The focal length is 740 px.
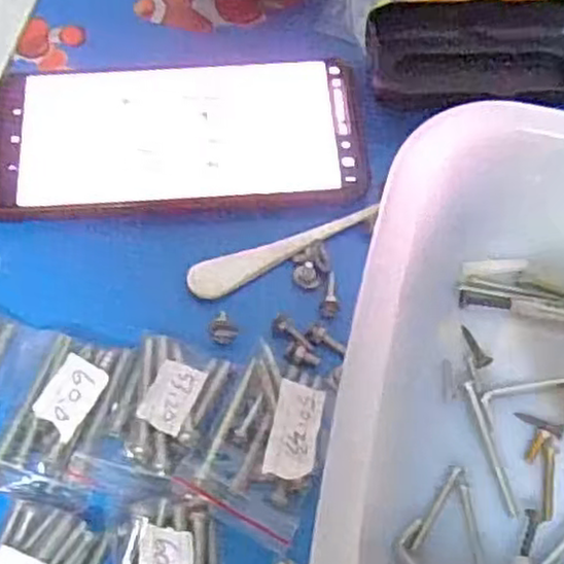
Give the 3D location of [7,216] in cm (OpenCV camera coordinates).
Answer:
(-11.8, -2.8, 31.7)

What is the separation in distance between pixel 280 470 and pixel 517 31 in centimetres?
23.1

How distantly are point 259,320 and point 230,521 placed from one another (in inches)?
3.15

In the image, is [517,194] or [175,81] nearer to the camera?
[517,194]

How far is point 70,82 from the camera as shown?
343mm

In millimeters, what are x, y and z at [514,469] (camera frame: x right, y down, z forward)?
(87, 71, 281)

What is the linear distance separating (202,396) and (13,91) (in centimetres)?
17.3

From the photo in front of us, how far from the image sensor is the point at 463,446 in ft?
0.937

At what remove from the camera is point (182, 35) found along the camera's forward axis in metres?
0.371

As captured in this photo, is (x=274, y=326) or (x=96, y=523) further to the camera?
(x=274, y=326)

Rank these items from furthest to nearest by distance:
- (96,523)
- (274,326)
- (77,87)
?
(77,87) > (274,326) > (96,523)

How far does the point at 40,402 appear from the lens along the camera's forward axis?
0.910 ft

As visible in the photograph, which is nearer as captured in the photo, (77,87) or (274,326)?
(274,326)

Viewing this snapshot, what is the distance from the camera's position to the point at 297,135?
0.334 metres

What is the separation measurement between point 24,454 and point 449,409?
0.530 ft

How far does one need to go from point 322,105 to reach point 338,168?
35 mm

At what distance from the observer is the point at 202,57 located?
1.202 feet

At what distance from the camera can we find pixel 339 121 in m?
0.337

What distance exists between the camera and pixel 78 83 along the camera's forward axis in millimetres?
344

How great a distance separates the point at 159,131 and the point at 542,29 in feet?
0.608

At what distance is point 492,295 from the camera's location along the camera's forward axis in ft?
1.019

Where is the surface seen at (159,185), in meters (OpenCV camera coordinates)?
(-0.053, -0.041, 0.316)

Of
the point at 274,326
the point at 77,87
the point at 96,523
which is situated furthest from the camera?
the point at 77,87
